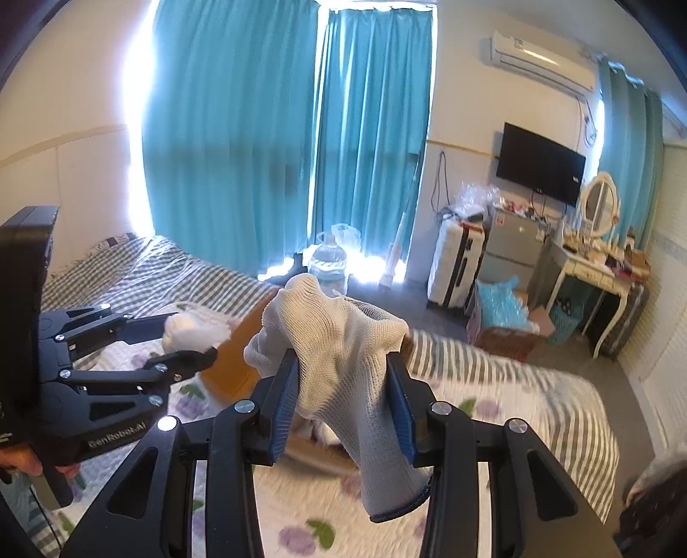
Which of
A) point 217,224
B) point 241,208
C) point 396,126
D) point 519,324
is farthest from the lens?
point 396,126

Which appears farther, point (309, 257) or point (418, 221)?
point (418, 221)

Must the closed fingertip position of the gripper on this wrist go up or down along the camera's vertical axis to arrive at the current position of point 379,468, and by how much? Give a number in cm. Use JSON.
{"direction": "down", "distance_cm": 3.5}

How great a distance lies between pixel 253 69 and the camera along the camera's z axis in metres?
1.078

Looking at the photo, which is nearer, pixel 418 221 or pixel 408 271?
pixel 418 221

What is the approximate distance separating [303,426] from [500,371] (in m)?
0.386

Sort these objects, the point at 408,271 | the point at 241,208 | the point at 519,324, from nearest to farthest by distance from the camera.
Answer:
1. the point at 519,324
2. the point at 241,208
3. the point at 408,271

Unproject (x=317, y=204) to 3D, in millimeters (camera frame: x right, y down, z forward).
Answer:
(-214, -718, 2196)

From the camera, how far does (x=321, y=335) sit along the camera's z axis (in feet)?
0.388

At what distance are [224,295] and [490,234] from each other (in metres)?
1.524

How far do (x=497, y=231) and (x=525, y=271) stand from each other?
13.84 inches

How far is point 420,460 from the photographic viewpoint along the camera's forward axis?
6.2 cm

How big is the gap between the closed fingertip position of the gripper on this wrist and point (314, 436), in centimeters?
16.6

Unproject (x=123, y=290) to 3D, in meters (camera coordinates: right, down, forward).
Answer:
(-0.527, 0.005, 0.476)

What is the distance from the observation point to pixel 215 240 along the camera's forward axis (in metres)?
1.349

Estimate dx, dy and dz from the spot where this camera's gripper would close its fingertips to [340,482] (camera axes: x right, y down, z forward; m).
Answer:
(-0.004, 0.214, 0.146)

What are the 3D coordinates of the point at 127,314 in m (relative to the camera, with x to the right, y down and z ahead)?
(-0.462, 0.056, 0.427)

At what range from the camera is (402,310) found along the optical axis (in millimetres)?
1794

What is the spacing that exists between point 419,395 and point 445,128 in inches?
80.65

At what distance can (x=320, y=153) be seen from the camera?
197.3cm

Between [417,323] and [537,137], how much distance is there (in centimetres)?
160.6

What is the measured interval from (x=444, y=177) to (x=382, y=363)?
1981mm

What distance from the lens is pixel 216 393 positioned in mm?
262

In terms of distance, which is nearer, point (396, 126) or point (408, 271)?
point (396, 126)

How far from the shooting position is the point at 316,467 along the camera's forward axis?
290 millimetres

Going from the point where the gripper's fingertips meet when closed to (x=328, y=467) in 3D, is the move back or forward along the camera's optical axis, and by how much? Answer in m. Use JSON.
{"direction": "forward", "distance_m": 0.126}

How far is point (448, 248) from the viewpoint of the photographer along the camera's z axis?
1.572 m
